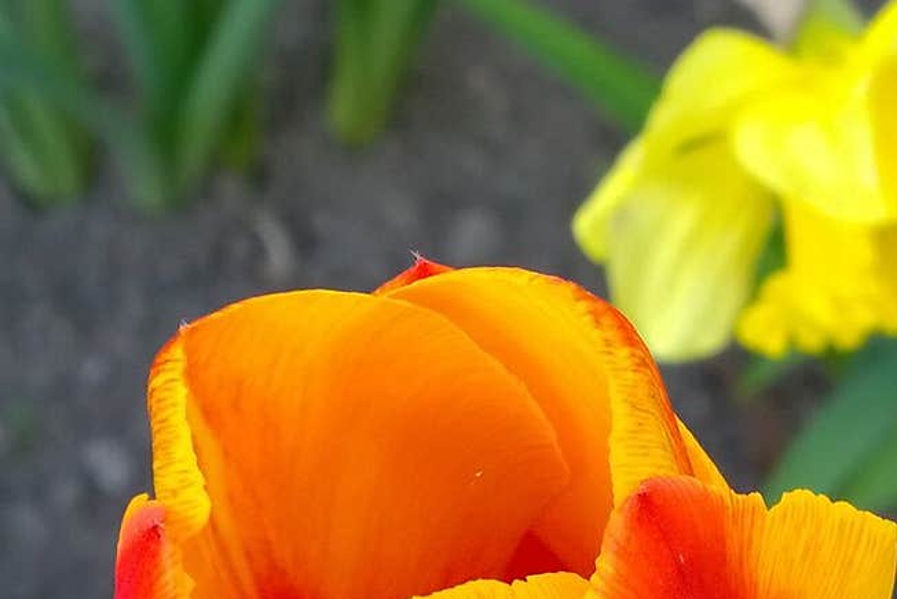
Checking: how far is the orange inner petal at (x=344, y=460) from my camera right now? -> 21.0 cm
